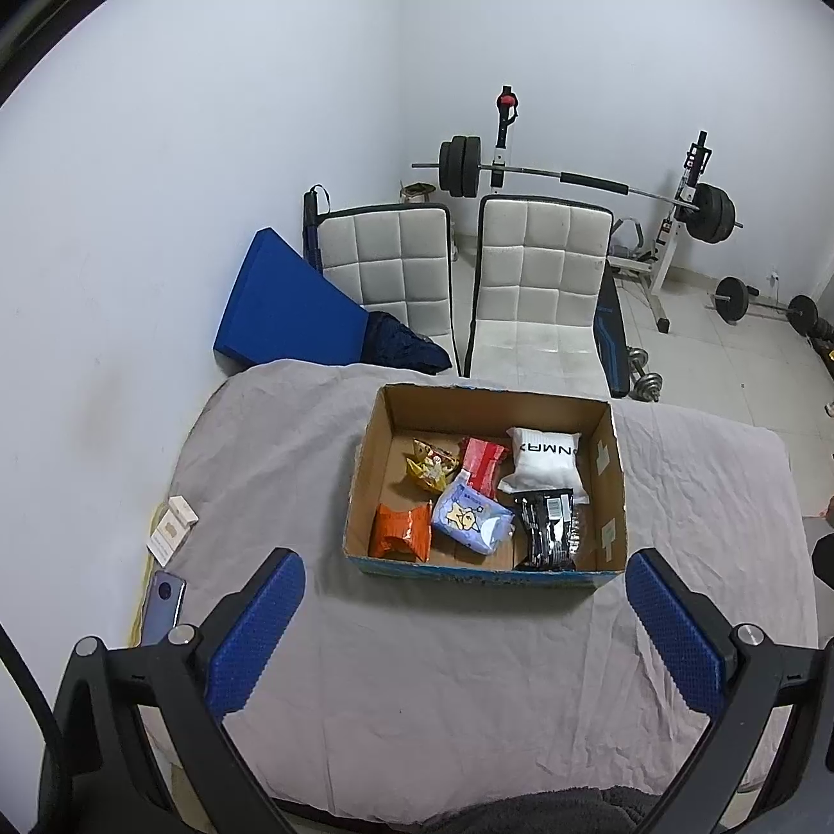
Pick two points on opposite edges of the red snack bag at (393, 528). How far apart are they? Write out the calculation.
Actual size ≈ 7.6 cm
Edge pixels: (373, 527), (430, 532)
Apparent size = √((430 - 373)² + (532 - 527)²) = 57 px
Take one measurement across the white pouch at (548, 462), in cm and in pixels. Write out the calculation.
Actual size ≈ 8.5 cm
Edge pixels: (544, 489), (553, 432)
Apparent size = √((553 - 544)² + (489 - 432)²) = 58 px
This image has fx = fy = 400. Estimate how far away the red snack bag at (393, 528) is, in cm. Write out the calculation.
Distance from the camera = focal length · actual size / apparent size = 400 · 7.6 / 57 = 53.3 cm
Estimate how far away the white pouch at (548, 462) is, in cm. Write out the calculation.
Distance from the camera = focal length · actual size / apparent size = 400 · 8.5 / 58 = 58.6 cm
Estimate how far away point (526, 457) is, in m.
0.550
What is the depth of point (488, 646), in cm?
45.8
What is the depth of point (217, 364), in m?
0.662
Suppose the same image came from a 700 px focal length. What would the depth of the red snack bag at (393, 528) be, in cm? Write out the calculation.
Distance from the camera = focal length · actual size / apparent size = 700 · 7.6 / 57 = 93.3 cm
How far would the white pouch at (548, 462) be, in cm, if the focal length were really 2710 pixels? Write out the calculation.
Distance from the camera = focal length · actual size / apparent size = 2710 · 8.5 / 58 = 397.2 cm
